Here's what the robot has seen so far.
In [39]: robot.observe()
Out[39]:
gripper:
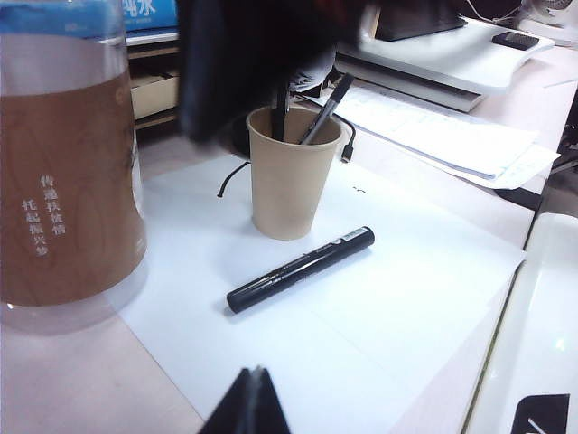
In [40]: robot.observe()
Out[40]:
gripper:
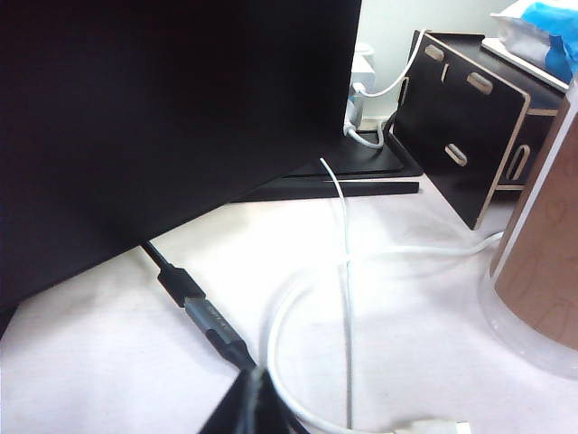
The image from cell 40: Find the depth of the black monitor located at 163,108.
213 millimetres.
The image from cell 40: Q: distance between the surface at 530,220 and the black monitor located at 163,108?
211 millimetres.
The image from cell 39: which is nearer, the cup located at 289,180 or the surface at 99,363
The surface at 99,363.
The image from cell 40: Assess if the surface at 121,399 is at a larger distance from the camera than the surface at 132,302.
No.
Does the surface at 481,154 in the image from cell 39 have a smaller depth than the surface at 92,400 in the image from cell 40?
No.
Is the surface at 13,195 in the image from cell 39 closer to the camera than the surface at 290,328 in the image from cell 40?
Yes.
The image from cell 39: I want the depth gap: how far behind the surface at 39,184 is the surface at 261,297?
96 millimetres.
